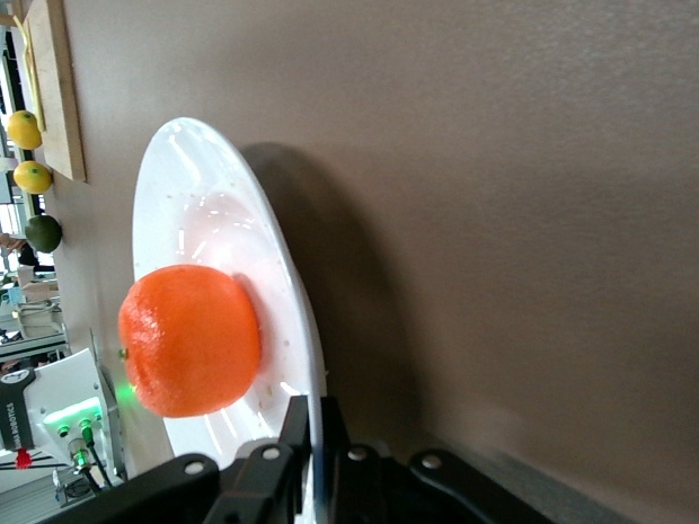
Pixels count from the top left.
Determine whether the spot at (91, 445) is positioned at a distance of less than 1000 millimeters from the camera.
yep
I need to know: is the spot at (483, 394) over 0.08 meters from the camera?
yep
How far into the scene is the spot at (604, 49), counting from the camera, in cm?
8.8 centimeters
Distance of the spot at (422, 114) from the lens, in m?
0.127 meters
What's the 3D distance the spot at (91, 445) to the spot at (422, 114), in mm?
806 millimeters
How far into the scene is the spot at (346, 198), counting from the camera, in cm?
15.9 centimeters
